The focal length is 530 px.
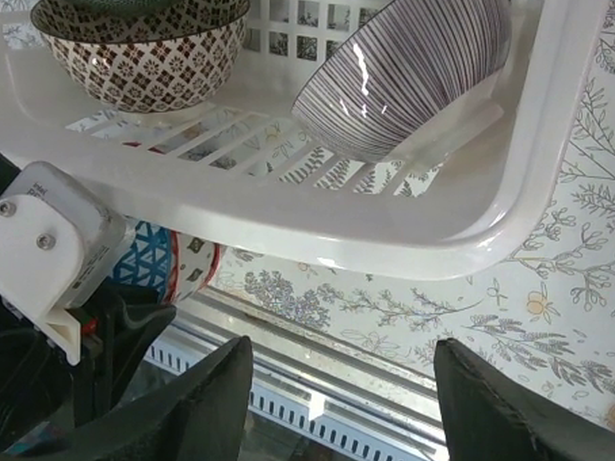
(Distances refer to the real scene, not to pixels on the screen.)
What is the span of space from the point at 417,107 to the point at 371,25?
37mm

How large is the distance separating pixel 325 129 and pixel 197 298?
305 millimetres

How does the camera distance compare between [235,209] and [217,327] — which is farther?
[217,327]

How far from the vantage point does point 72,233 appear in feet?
0.635

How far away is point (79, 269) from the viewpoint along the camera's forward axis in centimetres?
19.9

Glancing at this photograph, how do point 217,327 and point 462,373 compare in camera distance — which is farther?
point 217,327

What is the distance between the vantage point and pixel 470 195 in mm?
209

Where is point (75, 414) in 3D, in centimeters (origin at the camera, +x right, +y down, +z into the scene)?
(-10.9, 8.6, 25.1)

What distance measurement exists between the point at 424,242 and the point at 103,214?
120 mm

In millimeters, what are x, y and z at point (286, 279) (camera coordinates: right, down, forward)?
(-17, 41, 437)

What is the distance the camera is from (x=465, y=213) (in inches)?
7.88

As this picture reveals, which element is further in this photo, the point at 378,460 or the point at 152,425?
the point at 378,460

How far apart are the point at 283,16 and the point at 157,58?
4.01 inches

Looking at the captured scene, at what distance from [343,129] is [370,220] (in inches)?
1.59

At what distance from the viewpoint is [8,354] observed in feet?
0.755

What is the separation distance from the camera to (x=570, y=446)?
63 mm

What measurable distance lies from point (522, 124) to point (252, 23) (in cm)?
22.9

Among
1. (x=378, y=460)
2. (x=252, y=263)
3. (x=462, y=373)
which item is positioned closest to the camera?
(x=462, y=373)

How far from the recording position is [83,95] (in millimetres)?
346

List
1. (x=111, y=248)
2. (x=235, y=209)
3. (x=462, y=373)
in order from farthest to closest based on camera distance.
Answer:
(x=235, y=209) > (x=111, y=248) > (x=462, y=373)

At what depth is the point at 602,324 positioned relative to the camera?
32.9 centimetres

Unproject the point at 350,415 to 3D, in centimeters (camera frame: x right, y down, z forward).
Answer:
(3.8, 16.6, 46.9)

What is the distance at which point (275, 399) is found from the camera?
19.93 inches
